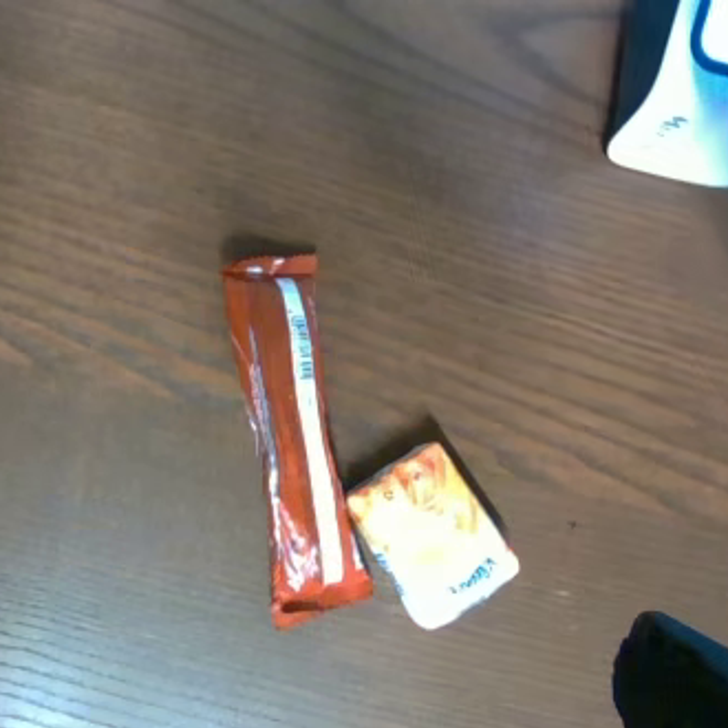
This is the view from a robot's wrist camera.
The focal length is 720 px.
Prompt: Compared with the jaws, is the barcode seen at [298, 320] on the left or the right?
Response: Hmm, right.

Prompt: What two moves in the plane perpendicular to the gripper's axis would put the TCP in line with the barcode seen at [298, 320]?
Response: The gripper should go 1.2 cm to the right and 4.6 cm down.

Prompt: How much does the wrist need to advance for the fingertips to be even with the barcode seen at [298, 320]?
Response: The barcode seen at [298, 320] is 25.5 cm ahead.

